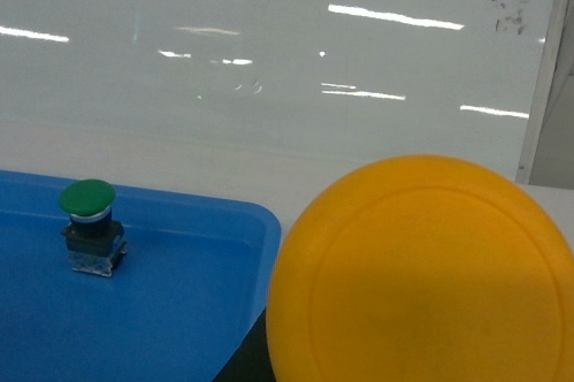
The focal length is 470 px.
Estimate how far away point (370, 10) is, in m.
0.561
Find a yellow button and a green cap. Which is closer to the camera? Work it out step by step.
Yellow button: pixel (427, 303), depth ≈ 6.4 cm
Green cap: pixel (84, 198), depth ≈ 34.1 cm
Depths: 6.4 < 34.1
Closer to the camera: yellow button
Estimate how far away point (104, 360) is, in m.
0.323
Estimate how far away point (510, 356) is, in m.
0.062
